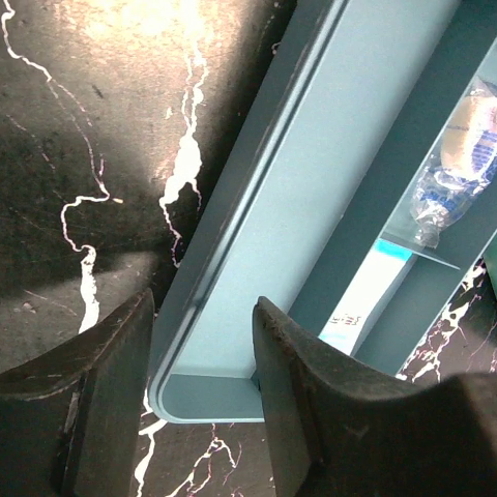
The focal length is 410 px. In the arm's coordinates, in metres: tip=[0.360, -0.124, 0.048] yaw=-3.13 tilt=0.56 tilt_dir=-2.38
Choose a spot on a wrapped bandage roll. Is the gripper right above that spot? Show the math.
Wrapped bandage roll: at (467, 135)
Where the gripper would land: (197, 298)
Gap right in the image: about 0.135 m
Gap up in the image: about 0.047 m
Image right, in the arm's axes = (cos(yaw), sin(yaw)) = (cos(-3.13), sin(-3.13)) = (-1.000, -0.012)
Image up, in the arm's axes = (-sin(yaw), cos(yaw)) = (0.012, -1.000)
Move = gap right * image right + gap up * image up = 0.135 * (-1.000, -0.012) + 0.047 * (0.012, -1.000) = (-0.134, -0.049) m
New position = tip + move = (0.360, -0.124) + (-0.134, -0.049) = (0.226, -0.173) m
Distance to move = sqrt((-0.134)^2 + (-0.049)^2) = 0.143 m
Lined up (within 0.02 m)? 0.143 >= 0.02, so no
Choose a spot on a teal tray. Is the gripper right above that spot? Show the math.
Teal tray: at (296, 186)
Where the gripper would land: (197, 298)
Gap right in the image: about 0.057 m
Gap up in the image: about 0.027 m
Image right, in the arm's axes = (cos(yaw), sin(yaw)) = (cos(-3.13), sin(-3.13)) = (-1.000, -0.012)
Image up, in the arm's axes = (-sin(yaw), cos(yaw)) = (0.012, -1.000)
Move = gap right * image right + gap up * image up = 0.057 * (-1.000, -0.012) + 0.027 * (0.012, -1.000) = (-0.057, -0.028) m
New position = tip + move = (0.360, -0.124) + (-0.057, -0.028) = (0.303, -0.152) m
Distance to move = sqrt((-0.057)^2 + (-0.028)^2) = 0.064 m
Lined up (within 0.02 m)? 0.064 >= 0.02, so no
